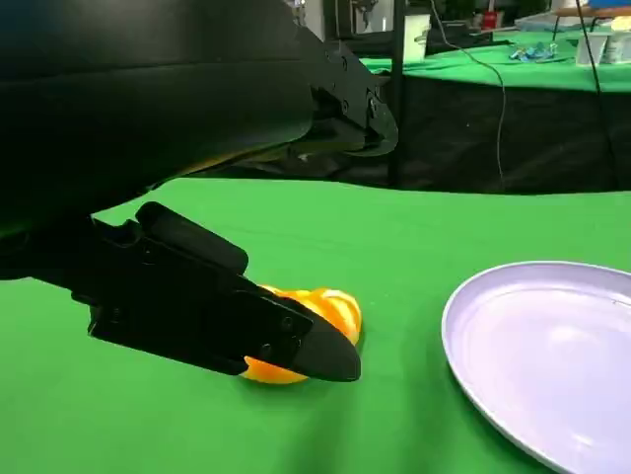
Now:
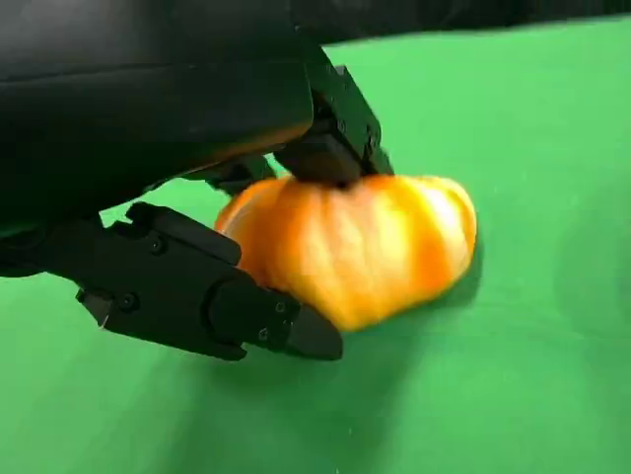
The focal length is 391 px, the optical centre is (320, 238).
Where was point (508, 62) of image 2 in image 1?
[388, 210]
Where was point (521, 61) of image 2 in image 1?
[396, 210]
